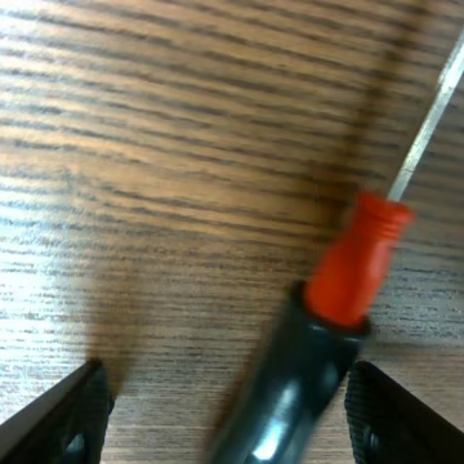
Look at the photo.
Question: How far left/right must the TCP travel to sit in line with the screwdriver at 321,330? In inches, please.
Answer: 0.7in to the right

